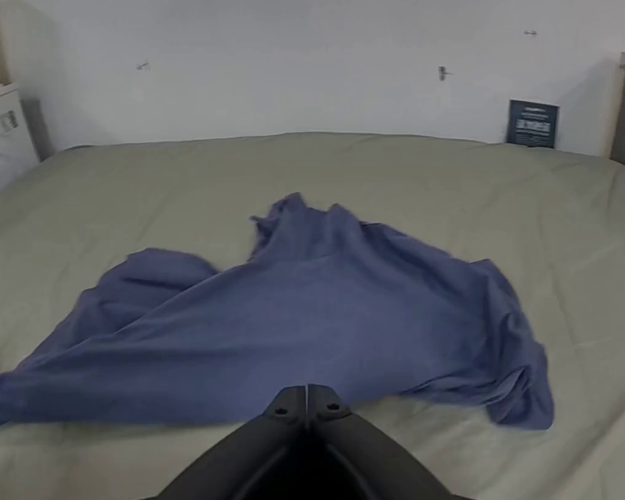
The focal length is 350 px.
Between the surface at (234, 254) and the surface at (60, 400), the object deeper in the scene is the surface at (234, 254).
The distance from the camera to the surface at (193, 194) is 0.669 metres.
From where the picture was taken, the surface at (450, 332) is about 0.339 metres away.
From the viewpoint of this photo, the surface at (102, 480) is 0.229 metres away.
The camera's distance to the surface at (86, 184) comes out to 0.779 metres.
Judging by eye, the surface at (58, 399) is 0.272 metres from the camera.
